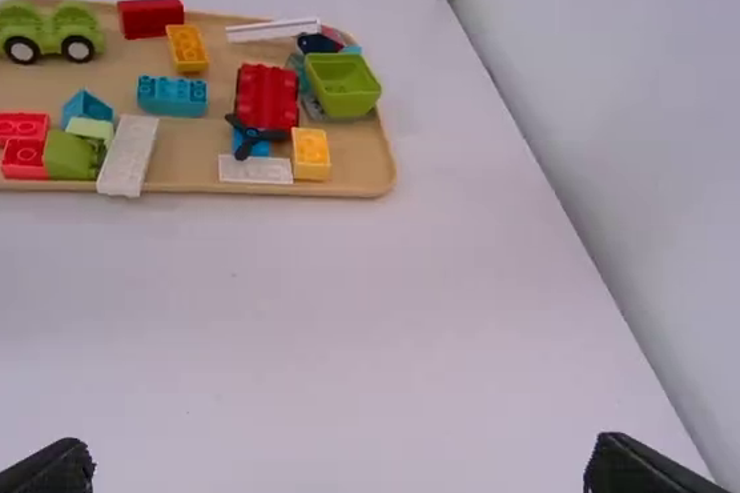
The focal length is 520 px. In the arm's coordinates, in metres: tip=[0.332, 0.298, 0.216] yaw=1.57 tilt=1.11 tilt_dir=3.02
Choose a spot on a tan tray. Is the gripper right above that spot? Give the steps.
Tan tray: pixel (188, 144)
Going straight down, the gripper lands: below the picture
Offset right in the picture ≈ -0.088 m
Offset up in the picture ≈ 0.354 m
Picture right, in the arm's axes = (cos(yaw), sin(yaw)) = (cos(1.57), sin(1.57)) = (0.001, 1.000)
Picture up, in the arm's axes = (-sin(yaw), cos(yaw)) = (-1.000, 0.001)
Move = offset right · picture right + offset up · picture up = -0.088 · (0.001, 1.000) + 0.354 · (-1.000, 0.001) = (-0.354, -0.088) m
New position = tip + move = (0.332, 0.298) + (-0.354, -0.088) = (-0.022, 0.210) m
Length of the move = √((-0.354)² + (-0.088)²) = 0.365 m
Lined up (within 0.02 m)? 0.365 ≥ 0.02, so no
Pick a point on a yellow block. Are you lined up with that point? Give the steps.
Yellow block: pixel (313, 167)
Going straight down, the gripper lands: below the picture
Offset right in the picture ≈ 0.026 m
Offset up in the picture ≈ 0.328 m
Picture right, in the arm's axes = (cos(yaw), sin(yaw)) = (cos(1.57), sin(1.57)) = (0.001, 1.000)
Picture up, in the arm's axes = (-sin(yaw), cos(yaw)) = (-1.000, 0.001)
Move = offset right · picture right + offset up · picture up = 0.026 · (0.001, 1.000) + 0.328 · (-1.000, 0.001) = (-0.328, 0.026) m
New position = tip + move = (0.332, 0.298) + (-0.328, 0.026) = (0.004, 0.324) m
Length of the move = √((-0.328)² + 0.026²) = 0.329 m
Lined up (within 0.02 m)? 0.329 ≥ 0.02, so no
